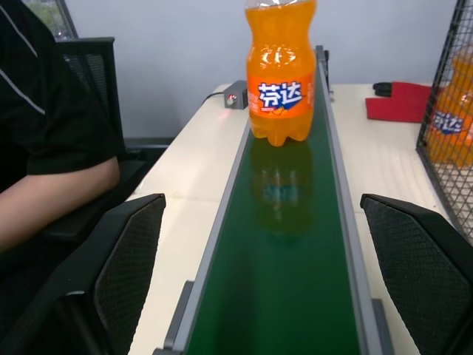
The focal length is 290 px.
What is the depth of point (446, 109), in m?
0.32
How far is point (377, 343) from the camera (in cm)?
12.3
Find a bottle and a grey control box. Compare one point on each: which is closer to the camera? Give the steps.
Bottle: pixel (281, 62), depth ≈ 23.0 cm
Grey control box: pixel (235, 95), depth ≈ 54.1 cm
Comparison: 23.0 < 54.1
Closer: bottle
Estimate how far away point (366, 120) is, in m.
0.46
